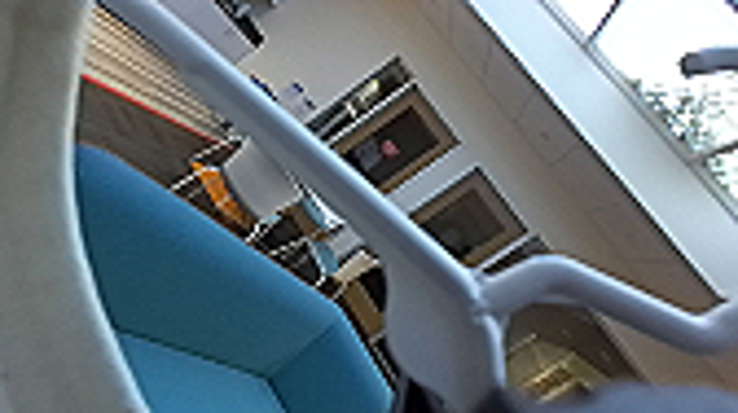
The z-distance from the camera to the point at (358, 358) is 141 cm.
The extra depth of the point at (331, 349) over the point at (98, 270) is 53 cm.
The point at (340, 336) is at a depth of 144 cm.
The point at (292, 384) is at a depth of 141 cm.
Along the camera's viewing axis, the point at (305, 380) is 140 cm out.
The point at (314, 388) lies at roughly 139 cm from the camera.
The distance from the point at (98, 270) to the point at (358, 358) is 87 cm.
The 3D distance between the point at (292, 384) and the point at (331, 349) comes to 19 cm.
